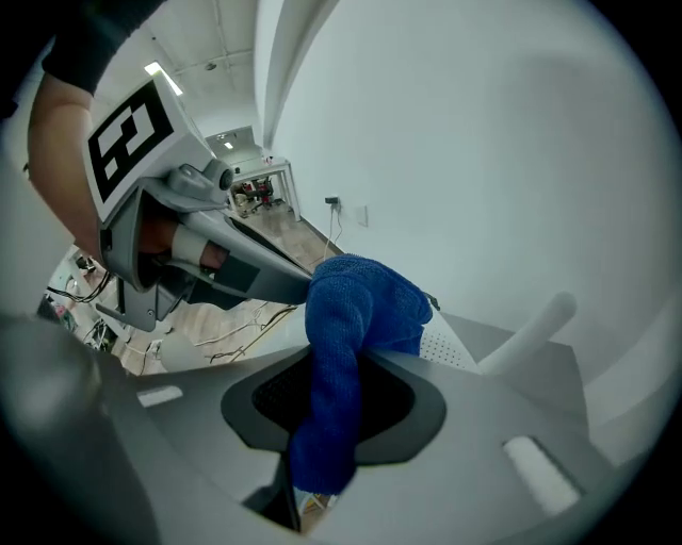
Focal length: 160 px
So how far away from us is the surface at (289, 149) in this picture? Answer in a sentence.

From the viewpoint of this photo, the surface at (289, 149) is 151.1cm away.

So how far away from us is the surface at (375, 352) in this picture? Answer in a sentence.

From the viewpoint of this photo, the surface at (375, 352) is 8.7cm away.

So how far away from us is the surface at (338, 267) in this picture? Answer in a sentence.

From the viewpoint of this photo, the surface at (338, 267) is 10.7cm away.

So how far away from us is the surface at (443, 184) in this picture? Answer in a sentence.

From the viewpoint of this photo, the surface at (443, 184) is 30.1cm away.

